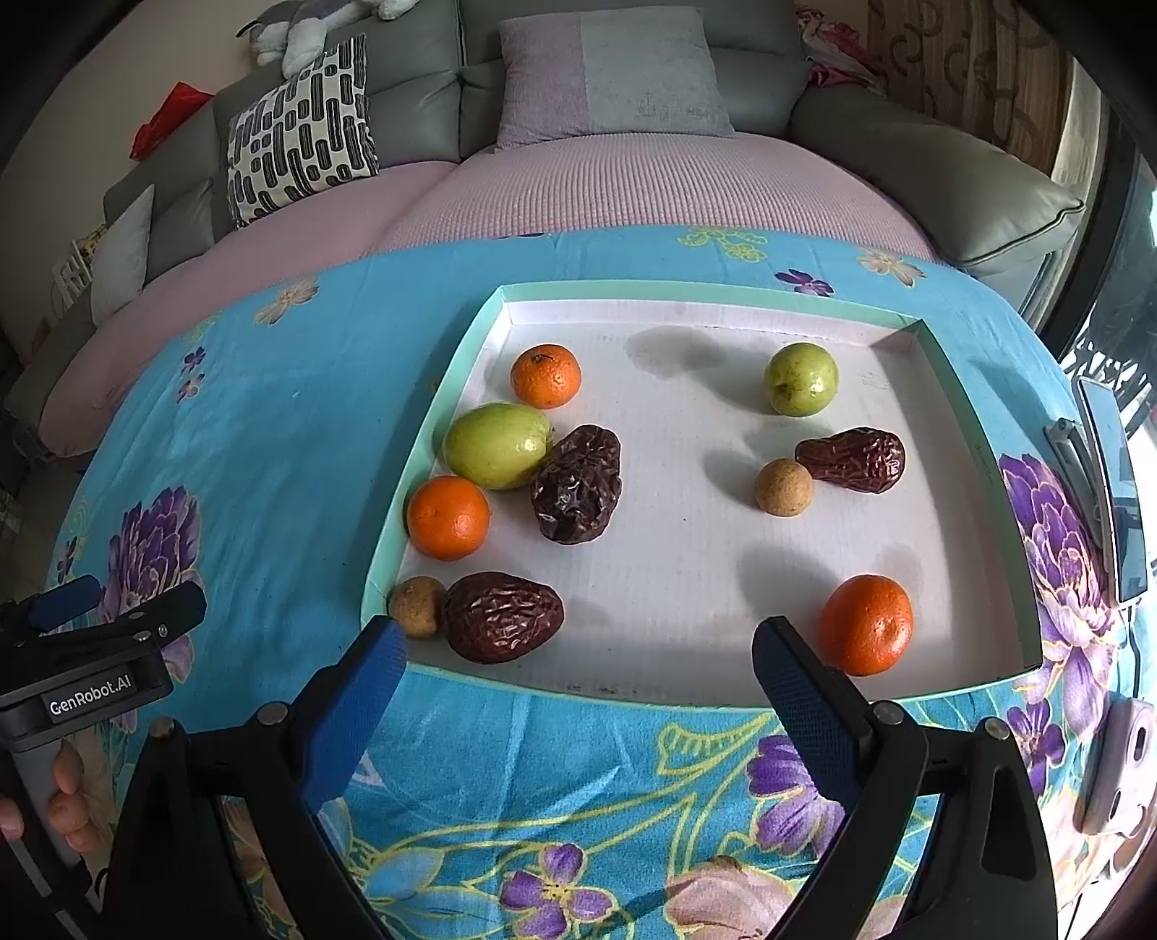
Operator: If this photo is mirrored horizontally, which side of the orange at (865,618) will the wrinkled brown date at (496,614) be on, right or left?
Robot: Right.
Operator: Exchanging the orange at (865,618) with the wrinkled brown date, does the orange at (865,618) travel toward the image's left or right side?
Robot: Left.
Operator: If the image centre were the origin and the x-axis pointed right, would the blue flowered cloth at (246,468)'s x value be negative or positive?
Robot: Negative.
